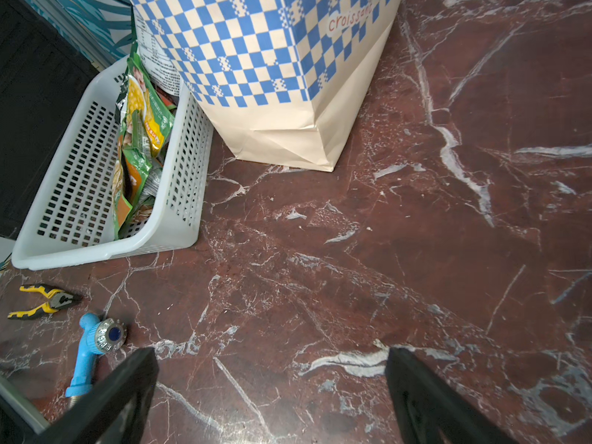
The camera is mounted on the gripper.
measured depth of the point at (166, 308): 312 millimeters
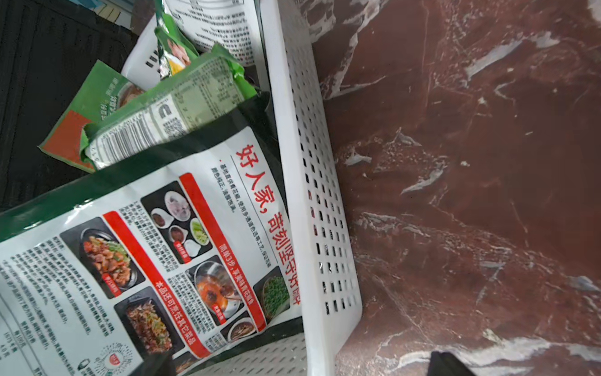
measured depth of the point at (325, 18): 310 millimeters
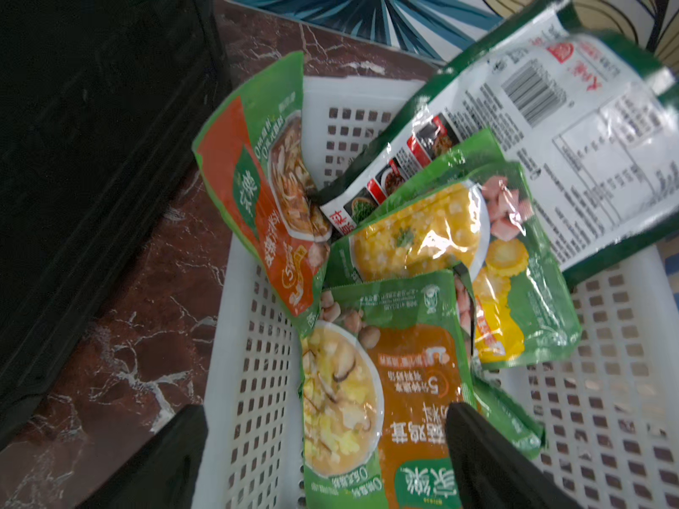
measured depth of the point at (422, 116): 218 millimeters
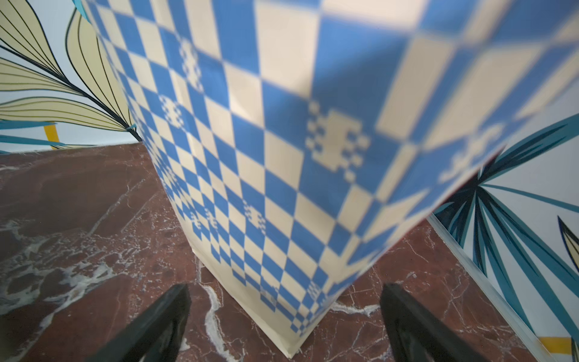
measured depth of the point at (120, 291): 227 millimeters
